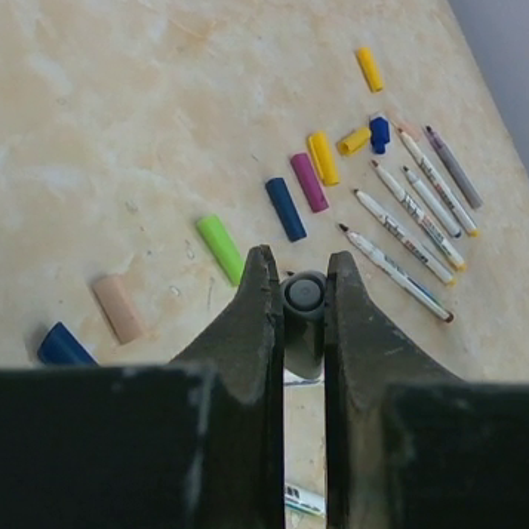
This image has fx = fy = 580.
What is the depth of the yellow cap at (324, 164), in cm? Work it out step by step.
Physical size: about 3.8 cm
Edge pixels: (315, 134), (330, 183)
Apparent size = sqrt((330 - 315)^2 + (183 - 134)^2) = 51 px
Depth = focal length * physical size / apparent size = 580 * 3.8 / 51 = 43.2 cm
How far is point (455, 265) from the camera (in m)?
0.518
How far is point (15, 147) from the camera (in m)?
0.257
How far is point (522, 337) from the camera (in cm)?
56.9
